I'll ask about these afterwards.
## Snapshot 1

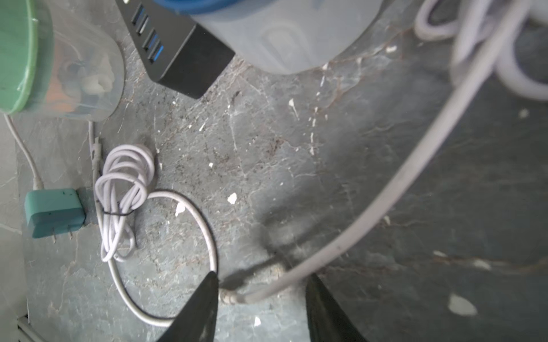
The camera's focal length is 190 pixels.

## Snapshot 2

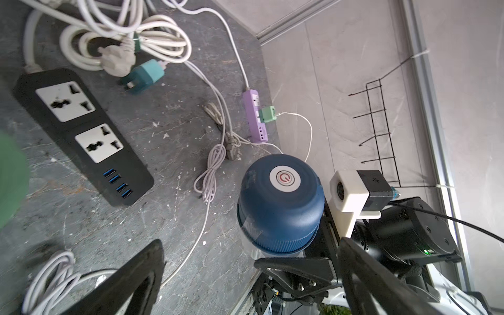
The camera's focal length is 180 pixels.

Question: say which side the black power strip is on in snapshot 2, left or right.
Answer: left

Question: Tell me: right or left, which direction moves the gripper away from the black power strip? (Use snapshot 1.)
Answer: right

